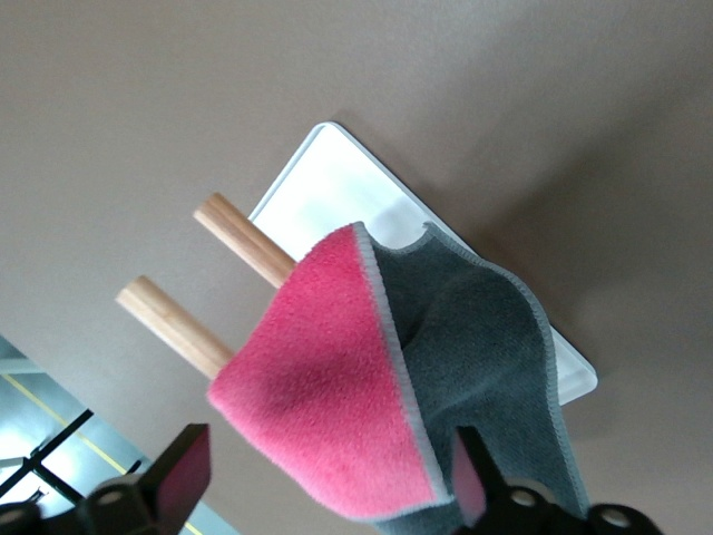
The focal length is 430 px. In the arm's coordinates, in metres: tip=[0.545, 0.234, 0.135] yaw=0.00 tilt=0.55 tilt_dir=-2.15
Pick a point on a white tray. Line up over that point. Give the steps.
White tray: at (332, 184)
Spot straight below the gripper: (336, 427)
Error right in the image ≈ -0.053 m
Error up in the image ≈ 0.045 m
Image right, in the arm's axes = (cos(yaw), sin(yaw)) = (cos(0.00), sin(0.00)) = (1.000, 0.000)
Image up, in the arm's axes = (-sin(yaw), cos(yaw)) = (0.000, 1.000)
Move = error right × image right + error up × image up = -0.053 × (1.000, 0.000) + 0.045 × (0.000, 1.000) = (-0.053, 0.045) m
Target = tip + move = (0.545, 0.234) + (-0.053, 0.045) = (0.492, 0.279) m
Length of the move = √((-0.053)² + 0.045²) = 0.070 m
Lined up already (within 0.02 m)? 0.070 ≥ 0.02, so no
